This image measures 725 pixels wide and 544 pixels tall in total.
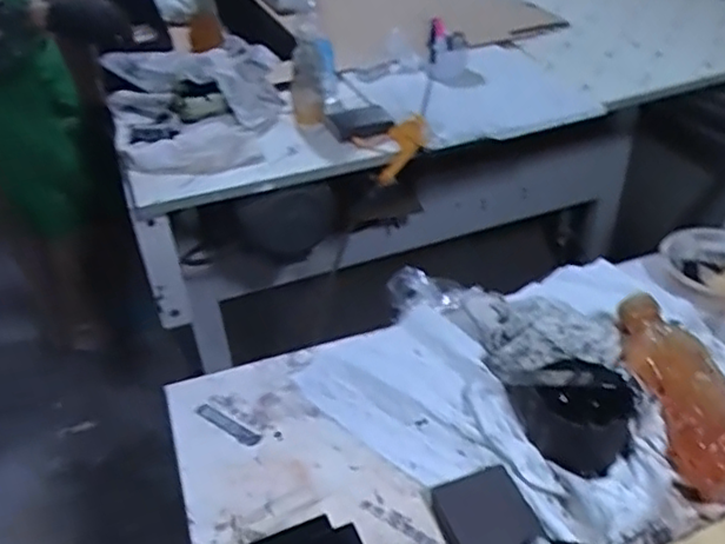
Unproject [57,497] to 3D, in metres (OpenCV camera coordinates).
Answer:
(-0.724, 0.535, 1.656)

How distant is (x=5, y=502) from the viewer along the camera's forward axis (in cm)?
162.7

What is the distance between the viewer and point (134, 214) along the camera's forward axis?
3.500 ft

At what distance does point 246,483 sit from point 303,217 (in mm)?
724

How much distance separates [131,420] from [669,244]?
147.0cm

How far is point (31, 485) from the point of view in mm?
1662

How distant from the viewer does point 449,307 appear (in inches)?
32.63

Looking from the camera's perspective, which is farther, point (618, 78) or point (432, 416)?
point (618, 78)

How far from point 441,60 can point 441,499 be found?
969 mm

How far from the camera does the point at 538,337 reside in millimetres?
696

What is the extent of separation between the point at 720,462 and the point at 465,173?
4.069 ft

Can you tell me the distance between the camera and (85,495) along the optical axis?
1.671 metres

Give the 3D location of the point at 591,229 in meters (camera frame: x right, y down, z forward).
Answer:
(0.700, -0.131, 2.136)

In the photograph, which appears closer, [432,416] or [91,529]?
[432,416]

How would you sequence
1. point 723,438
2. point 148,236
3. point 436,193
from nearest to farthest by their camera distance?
1. point 723,438
2. point 148,236
3. point 436,193

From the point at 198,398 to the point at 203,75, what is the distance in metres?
0.817

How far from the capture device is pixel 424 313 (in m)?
0.785

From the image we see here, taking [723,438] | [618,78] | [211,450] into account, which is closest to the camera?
[723,438]

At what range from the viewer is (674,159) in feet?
5.961

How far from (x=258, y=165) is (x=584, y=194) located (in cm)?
117.0

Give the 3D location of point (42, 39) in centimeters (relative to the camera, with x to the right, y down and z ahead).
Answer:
(-67.0, -48.8, 146.5)

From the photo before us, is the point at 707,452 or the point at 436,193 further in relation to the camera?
the point at 436,193

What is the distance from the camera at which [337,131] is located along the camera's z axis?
4.009 feet
